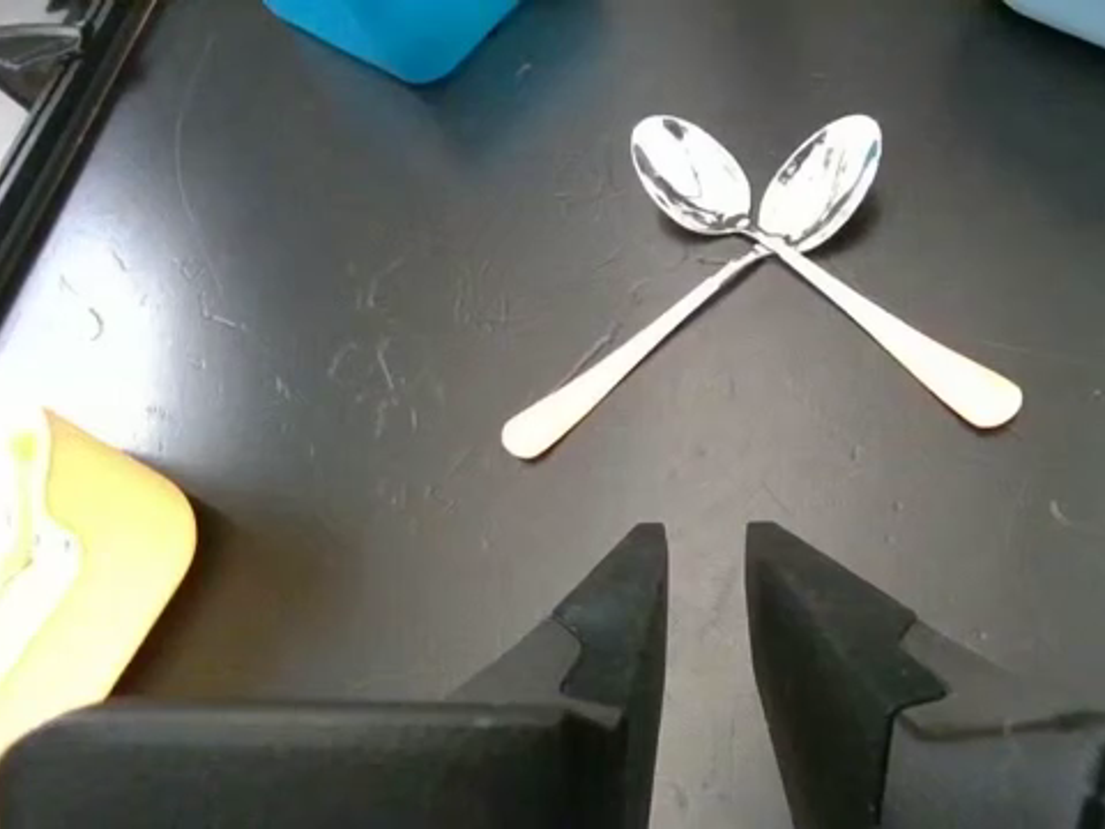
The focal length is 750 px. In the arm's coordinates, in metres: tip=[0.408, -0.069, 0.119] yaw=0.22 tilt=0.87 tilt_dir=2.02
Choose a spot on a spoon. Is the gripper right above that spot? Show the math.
Spoon: at (813, 199)
Spot straight below the gripper: (777, 678)
Error right in the image ≈ 0.029 m
Error up in the image ≈ 0.156 m
Image right, in the arm's axes = (cos(yaw), sin(yaw)) = (cos(0.22), sin(0.22)) = (0.976, 0.218)
Image up, in the arm's axes = (-sin(yaw), cos(yaw)) = (-0.218, 0.976)
Move = error right × image right + error up × image up = 0.029 × (0.976, 0.218) + 0.156 × (-0.218, 0.976) = (-0.006, 0.159) m
New position = tip + move = (0.408, -0.069) + (-0.006, 0.159) = (0.402, 0.090) m
Length of the move = √((-0.006)² + 0.159²) = 0.159 m
Lined up (within 0.02 m)? 0.159 ≥ 0.02, so no
